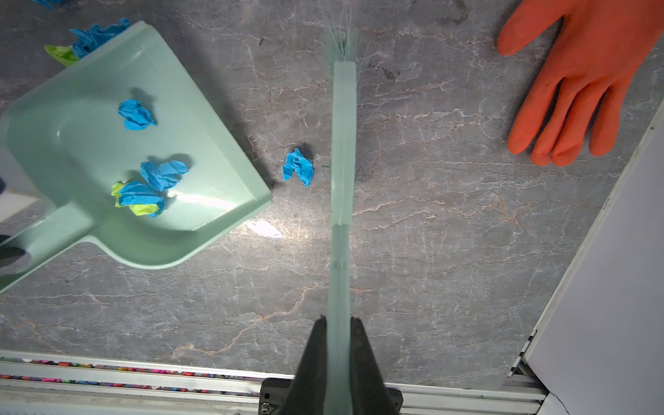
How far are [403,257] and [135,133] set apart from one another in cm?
27.2

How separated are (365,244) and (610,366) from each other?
1.137 feet

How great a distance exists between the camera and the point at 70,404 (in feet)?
1.067

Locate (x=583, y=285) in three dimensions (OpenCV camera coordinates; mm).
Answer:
(349, 101, 320)

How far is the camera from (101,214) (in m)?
0.194

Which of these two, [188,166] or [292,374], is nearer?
[188,166]

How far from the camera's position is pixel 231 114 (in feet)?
0.673

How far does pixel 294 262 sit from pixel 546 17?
0.977 feet

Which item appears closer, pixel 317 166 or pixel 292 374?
pixel 317 166

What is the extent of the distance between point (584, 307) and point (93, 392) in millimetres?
673

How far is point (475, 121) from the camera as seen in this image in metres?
0.213

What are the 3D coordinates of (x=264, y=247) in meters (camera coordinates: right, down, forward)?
(-0.072, 0.039, 0.252)

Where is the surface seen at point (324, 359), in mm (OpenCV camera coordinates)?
(-2, 44, 74)

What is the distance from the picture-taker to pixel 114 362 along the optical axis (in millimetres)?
305

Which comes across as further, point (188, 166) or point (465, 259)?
point (465, 259)

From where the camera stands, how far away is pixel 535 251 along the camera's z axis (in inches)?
10.43

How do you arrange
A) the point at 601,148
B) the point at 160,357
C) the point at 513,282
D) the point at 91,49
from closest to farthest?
the point at 91,49 → the point at 601,148 → the point at 513,282 → the point at 160,357

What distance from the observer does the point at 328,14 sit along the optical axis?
0.181m

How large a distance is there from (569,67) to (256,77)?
0.841ft

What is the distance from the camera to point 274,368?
1.033 feet

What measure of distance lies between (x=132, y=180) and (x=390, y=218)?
237 millimetres

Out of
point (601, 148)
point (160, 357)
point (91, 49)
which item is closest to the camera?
point (91, 49)

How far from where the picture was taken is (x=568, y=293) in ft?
1.103
